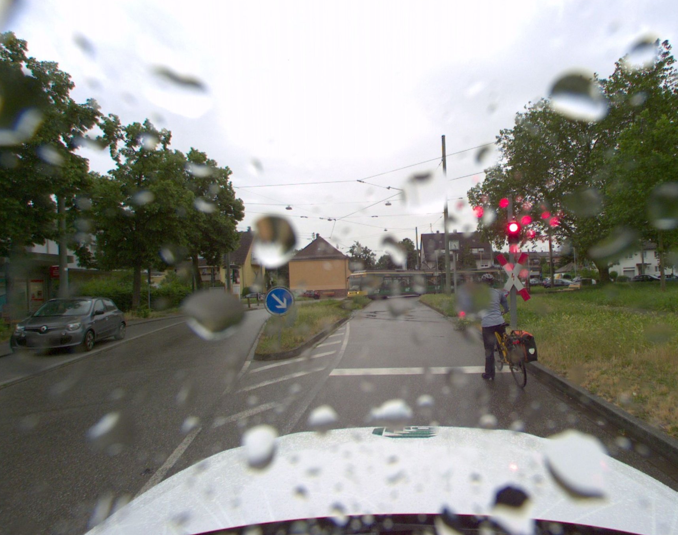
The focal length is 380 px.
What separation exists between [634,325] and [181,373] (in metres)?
9.06

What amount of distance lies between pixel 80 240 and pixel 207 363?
65.5ft

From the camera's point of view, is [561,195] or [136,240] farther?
[561,195]

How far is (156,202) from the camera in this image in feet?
80.1

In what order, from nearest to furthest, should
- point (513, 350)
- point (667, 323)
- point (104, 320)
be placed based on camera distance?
point (513, 350) → point (667, 323) → point (104, 320)

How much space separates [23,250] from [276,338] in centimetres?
1383

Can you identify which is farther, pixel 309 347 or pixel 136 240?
pixel 136 240

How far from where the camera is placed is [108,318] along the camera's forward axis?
13.6 metres

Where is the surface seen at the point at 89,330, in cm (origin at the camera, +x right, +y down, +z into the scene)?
(-704, 183, 1232)

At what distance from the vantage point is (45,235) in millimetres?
18340

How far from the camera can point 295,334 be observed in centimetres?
1080

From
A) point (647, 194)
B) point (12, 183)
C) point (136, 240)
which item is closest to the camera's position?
point (12, 183)

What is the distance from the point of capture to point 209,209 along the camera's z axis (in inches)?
1231

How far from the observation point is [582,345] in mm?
6313

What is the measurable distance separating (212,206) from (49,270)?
10.7 meters

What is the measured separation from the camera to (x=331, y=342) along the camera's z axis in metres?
10.2

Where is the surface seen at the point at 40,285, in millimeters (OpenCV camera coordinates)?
(-17410, 1143, 26037)

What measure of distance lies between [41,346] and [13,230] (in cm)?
687

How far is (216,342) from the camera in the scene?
8.82 m

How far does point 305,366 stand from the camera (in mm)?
8873

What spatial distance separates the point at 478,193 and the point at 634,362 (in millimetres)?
5435

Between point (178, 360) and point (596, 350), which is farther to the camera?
point (178, 360)

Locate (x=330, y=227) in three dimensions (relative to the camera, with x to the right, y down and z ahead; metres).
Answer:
(-0.10, -0.92, 9.18)
